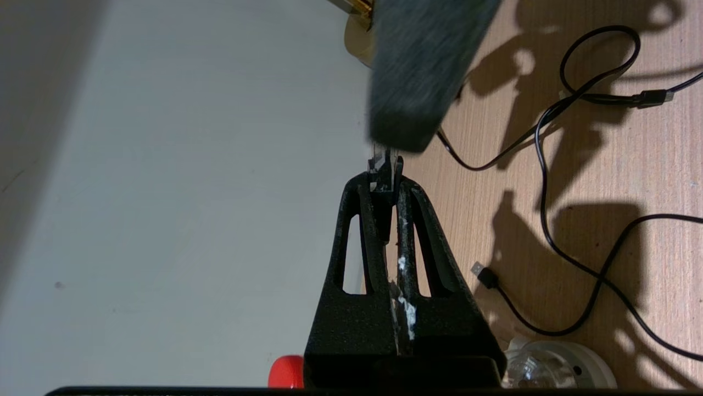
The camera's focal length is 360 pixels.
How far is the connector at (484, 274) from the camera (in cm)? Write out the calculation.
Real size ≈ 3.4 cm
Endpoints: (474, 264), (496, 286)
Size in pixels = sqrt((496 - 474)^2 + (286 - 264)^2) = 31 px
Depth = focal length * real size / size in pixels = 360 * 3.4 / 31 = 39.5 cm
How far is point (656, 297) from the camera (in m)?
0.264
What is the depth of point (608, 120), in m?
0.324
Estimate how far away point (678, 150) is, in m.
0.276
